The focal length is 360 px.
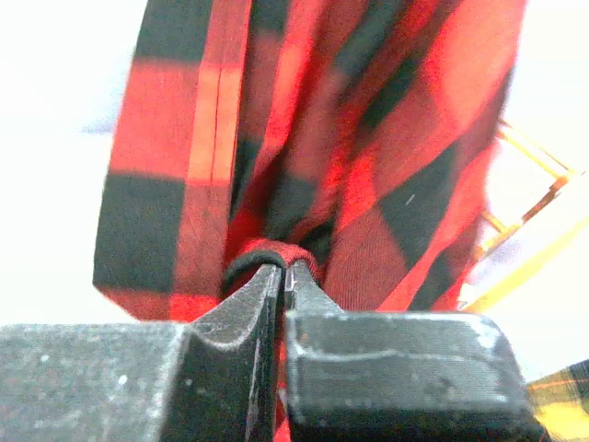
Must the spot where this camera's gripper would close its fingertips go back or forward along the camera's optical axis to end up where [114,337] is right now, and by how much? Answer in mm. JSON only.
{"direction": "back", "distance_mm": 117}

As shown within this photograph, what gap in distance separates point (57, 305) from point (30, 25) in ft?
1.149

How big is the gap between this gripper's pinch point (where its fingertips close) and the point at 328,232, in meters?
0.053

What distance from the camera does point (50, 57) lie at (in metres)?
0.487

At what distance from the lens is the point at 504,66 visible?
0.172 metres

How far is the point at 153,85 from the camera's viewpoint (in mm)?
164

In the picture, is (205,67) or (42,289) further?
(42,289)

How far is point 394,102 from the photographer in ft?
0.623

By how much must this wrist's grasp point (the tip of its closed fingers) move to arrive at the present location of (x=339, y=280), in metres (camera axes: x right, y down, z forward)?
(0.023, 0.016, 0.040)

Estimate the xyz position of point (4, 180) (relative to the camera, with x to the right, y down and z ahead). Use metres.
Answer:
(-0.379, -0.049, 0.456)

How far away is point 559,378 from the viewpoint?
0.445m

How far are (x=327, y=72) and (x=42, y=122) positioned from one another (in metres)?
0.546

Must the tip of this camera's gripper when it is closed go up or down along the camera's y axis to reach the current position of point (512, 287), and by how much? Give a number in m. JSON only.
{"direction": "down", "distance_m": 0.057}

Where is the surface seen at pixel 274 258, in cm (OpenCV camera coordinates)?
(-1.0, 1.5, 13.7)

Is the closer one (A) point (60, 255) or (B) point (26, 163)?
(A) point (60, 255)

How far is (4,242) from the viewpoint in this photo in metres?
0.401

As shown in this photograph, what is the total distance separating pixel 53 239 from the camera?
0.428 m

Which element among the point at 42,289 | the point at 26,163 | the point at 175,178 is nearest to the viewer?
the point at 175,178

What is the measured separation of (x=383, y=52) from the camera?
18.0 cm

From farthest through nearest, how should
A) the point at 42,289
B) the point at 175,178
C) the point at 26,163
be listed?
the point at 26,163, the point at 42,289, the point at 175,178

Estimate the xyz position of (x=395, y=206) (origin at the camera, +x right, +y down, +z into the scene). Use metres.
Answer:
(0.049, -0.006, 0.189)

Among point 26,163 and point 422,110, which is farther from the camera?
point 26,163

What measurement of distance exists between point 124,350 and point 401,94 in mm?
187

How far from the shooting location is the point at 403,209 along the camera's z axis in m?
0.188

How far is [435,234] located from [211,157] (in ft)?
0.392

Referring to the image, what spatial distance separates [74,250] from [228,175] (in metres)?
0.367

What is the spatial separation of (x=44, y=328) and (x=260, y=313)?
56mm
